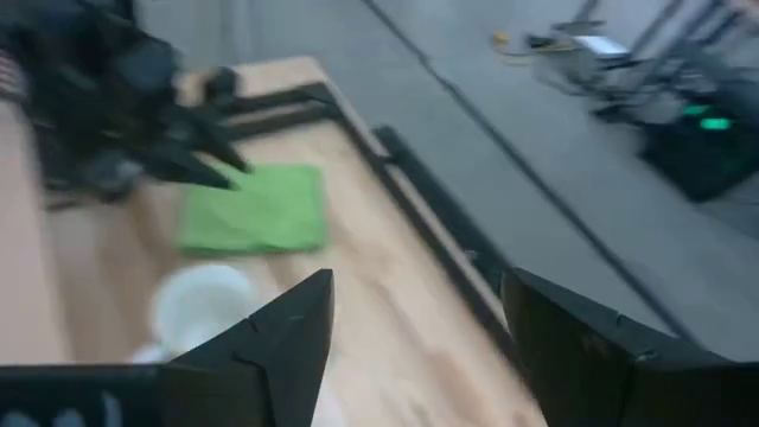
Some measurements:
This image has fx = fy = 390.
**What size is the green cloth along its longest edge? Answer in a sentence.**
The object referred to as the green cloth is roughly 187 millimeters long.

